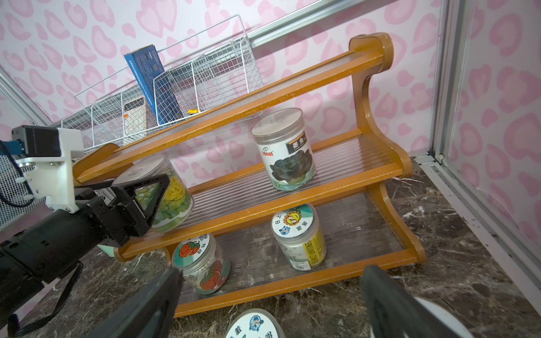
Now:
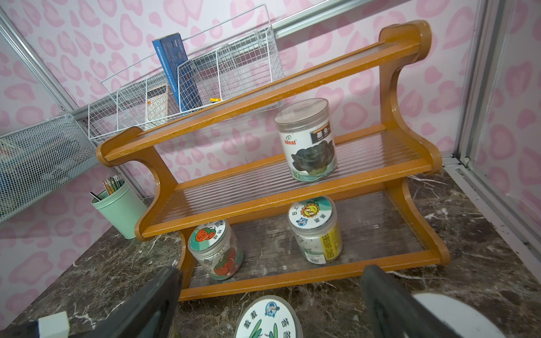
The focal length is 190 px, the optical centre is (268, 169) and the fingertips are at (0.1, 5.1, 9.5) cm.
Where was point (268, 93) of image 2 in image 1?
[242, 106]
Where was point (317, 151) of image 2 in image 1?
[295, 161]
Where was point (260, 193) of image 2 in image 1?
[243, 203]
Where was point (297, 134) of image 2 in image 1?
[274, 145]
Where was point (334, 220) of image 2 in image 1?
[316, 226]
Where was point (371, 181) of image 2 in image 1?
[347, 187]
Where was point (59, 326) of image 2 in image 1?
out of view
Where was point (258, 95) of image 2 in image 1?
[233, 108]
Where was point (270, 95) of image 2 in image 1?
[244, 108]
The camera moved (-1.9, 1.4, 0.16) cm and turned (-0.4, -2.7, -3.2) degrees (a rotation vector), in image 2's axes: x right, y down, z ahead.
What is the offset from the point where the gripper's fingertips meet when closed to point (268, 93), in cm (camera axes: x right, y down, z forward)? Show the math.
Same point in image 1: (242, 106)
Lens distortion: small
Corrected for the turn = (242, 106) rotated by (0.4, 2.7, 3.2) degrees = (255, 104)
Disparity in x = 255 - 268 = -13 px
Pixels from centre = 255 - 268 = -13 px
Depth = (focal length × move right - pixels from centre × move ahead) / disparity = (190 × (-1.9) - (-13) × 0.16) / (-13) = (-361 - (-2.08)) / (-13) = -358.92 / (-13) = 27.6 cm
Right of the camera ≈ 0.0 cm
Down from the camera ≈ -10.4 cm
Offset = (right, down, depth) - fingertips = (0.0, -10.4, 27.6) - (0.1, 5.1, 9.5) = (-0.1, -15.5, 18.1) cm
Is that point where the fingertips would close? no
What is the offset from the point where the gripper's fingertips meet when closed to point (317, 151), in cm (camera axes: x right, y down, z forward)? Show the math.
Same point in image 1: (295, 161)
Lens distortion: small, but non-square pixels can throw off triangulation
Estimated depth ≈ 28.2 cm
Right of the camera ≈ 7.4 cm
Down from the camera ≈ -2.5 cm
Offset = (right, down, depth) - fingertips = (7.4, -2.5, 28.2) - (0.1, 5.1, 9.5) = (7.3, -7.6, 18.7) cm
Is that point where the fingertips would close? no
